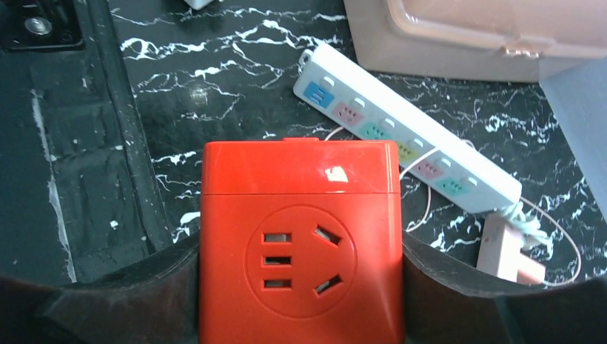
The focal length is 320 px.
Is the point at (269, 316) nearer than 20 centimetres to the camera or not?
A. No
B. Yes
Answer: B. Yes
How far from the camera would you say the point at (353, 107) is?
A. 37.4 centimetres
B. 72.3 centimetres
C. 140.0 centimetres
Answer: A. 37.4 centimetres
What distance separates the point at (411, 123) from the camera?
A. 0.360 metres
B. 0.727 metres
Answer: A. 0.360 metres
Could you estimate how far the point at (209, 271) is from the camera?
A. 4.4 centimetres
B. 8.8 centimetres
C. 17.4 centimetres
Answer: B. 8.8 centimetres
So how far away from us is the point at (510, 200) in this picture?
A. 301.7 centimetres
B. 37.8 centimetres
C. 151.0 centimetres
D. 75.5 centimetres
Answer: B. 37.8 centimetres
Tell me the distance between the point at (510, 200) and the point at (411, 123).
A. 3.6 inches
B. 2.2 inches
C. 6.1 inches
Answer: C. 6.1 inches
